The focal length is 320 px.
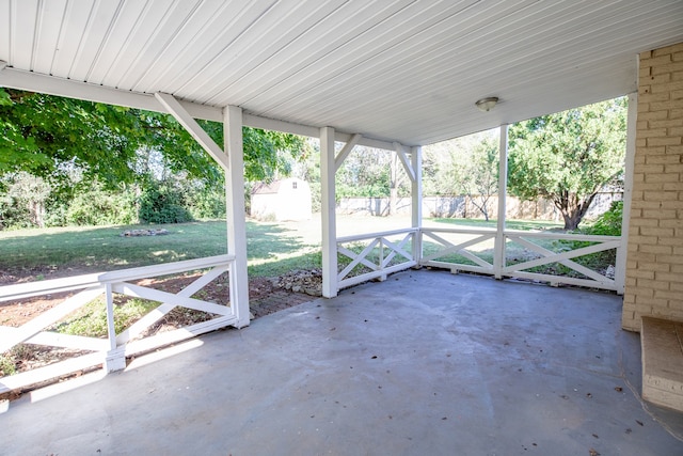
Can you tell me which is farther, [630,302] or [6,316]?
[6,316]

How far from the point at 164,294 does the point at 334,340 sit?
5.92 feet

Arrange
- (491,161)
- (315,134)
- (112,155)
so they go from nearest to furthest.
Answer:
(315,134)
(112,155)
(491,161)

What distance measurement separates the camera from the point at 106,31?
200 centimetres

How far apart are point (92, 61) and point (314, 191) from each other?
21694 mm

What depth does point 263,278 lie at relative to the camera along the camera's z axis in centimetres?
602

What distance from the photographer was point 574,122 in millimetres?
8727

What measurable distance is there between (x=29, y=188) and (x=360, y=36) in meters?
18.0

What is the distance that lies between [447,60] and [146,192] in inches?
680

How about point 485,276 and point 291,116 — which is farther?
point 485,276

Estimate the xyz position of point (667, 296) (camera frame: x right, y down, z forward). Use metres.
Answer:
(3.21, 0.67, 3.13)

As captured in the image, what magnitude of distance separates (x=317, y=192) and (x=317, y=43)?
22.1 m

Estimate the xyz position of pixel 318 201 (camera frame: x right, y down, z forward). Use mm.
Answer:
(-1719, -1999, 23891)

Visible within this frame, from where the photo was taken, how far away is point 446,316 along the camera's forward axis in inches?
158

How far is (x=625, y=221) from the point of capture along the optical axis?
4434 mm

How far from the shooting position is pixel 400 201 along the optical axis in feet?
66.6

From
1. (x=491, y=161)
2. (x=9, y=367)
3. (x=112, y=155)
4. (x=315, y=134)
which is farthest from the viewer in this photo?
(x=491, y=161)

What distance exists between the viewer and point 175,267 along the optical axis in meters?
3.24

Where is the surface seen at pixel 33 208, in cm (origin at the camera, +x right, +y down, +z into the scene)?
(-1366, -85, 1415)

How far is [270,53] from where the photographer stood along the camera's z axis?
2.40 meters

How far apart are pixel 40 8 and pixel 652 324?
5218 millimetres

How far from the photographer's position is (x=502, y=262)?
5.75 metres

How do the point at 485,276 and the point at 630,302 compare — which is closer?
the point at 630,302
